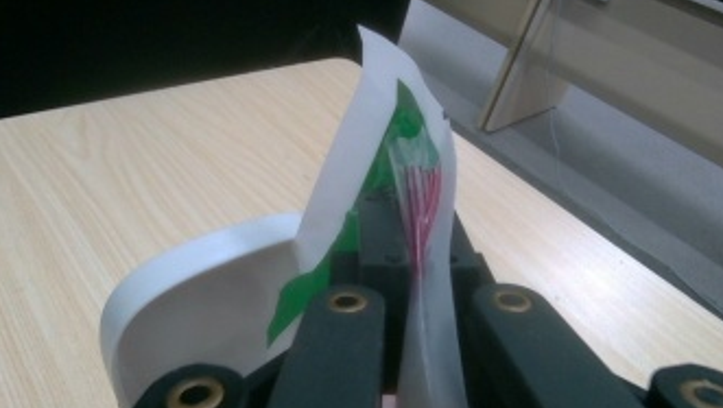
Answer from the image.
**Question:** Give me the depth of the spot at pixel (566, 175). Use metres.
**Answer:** ~1.797 metres

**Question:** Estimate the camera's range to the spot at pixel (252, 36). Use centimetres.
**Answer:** ~111.1 centimetres

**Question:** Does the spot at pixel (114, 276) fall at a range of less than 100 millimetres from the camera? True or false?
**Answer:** false

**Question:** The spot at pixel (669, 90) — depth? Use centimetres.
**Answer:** ~139.0 centimetres

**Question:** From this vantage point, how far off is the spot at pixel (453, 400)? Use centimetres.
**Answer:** ~7.5 centimetres

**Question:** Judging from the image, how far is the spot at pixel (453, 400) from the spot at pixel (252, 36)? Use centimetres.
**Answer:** ~115.5 centimetres

